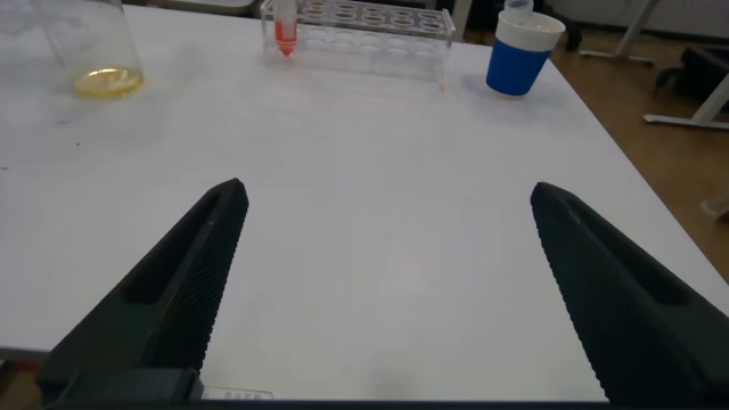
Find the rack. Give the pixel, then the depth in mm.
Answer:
[376, 21], 491 mm

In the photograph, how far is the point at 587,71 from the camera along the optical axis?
2.53 m

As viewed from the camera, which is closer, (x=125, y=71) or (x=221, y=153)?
(x=221, y=153)

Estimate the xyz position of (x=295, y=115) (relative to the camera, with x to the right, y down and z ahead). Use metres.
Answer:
(-0.075, -0.106, 0.419)

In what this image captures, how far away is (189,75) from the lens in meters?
0.46

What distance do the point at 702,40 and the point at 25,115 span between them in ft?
15.25

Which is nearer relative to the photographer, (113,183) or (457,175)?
(113,183)

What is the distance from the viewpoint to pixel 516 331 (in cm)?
25.0

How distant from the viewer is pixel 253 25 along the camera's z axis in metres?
0.60

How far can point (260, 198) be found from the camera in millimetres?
318

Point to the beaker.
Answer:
(97, 51)

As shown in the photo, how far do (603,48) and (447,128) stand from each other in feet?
10.82

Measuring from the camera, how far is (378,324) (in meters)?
0.24

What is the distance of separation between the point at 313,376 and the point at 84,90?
15.84 inches

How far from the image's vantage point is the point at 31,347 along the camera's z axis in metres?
0.21

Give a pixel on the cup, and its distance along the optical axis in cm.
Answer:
[518,56], 45.3 cm

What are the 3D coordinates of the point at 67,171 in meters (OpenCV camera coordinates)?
(-0.256, -0.033, 0.319)

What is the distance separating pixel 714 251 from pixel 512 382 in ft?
5.56

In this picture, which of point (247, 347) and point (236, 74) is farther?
point (236, 74)

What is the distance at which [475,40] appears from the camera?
107.64 inches
